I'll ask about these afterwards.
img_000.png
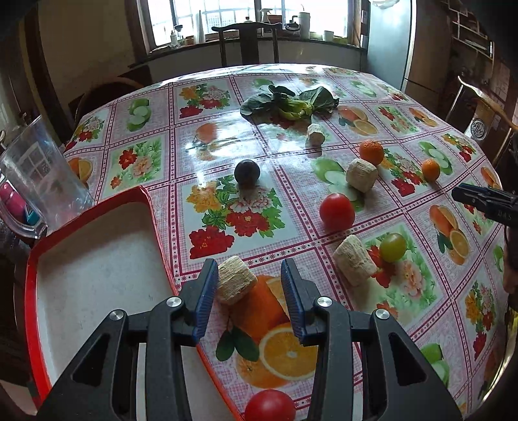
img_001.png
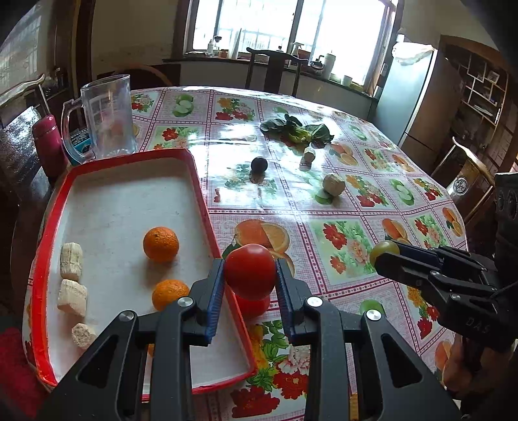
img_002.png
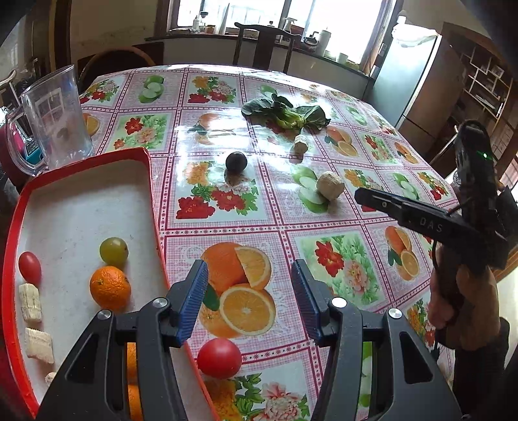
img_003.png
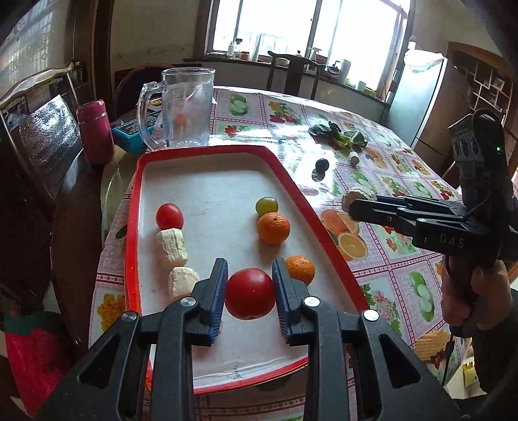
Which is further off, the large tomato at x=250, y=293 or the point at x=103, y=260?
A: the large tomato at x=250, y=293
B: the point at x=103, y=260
B
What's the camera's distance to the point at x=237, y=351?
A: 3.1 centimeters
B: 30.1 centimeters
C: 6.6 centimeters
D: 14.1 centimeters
D
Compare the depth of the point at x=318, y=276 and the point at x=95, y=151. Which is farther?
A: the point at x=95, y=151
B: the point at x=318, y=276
A
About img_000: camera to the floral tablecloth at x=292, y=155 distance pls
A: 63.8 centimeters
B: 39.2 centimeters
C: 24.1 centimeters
C
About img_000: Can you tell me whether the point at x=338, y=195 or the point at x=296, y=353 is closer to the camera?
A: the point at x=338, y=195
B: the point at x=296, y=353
B
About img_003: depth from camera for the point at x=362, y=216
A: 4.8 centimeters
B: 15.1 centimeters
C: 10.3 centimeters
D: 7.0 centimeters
B
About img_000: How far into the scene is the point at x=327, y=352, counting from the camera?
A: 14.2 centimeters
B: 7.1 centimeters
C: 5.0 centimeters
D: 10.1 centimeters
C
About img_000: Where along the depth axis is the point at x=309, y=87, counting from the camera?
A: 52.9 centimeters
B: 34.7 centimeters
B
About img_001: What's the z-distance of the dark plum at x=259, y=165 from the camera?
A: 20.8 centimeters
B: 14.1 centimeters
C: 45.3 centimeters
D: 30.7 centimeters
D
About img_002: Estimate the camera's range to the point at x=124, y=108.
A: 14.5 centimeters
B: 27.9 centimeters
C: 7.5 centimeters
B
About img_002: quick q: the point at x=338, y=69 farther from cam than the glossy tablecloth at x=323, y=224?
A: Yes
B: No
A
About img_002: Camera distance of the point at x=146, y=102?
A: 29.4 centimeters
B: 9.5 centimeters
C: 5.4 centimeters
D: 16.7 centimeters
A
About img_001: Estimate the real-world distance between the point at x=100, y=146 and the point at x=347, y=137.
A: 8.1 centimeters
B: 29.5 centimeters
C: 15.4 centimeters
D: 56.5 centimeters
D
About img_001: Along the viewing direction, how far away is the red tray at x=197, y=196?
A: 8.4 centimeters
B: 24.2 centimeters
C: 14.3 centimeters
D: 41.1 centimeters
B
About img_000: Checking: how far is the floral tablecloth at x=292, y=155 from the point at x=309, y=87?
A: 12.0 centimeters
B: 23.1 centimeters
B
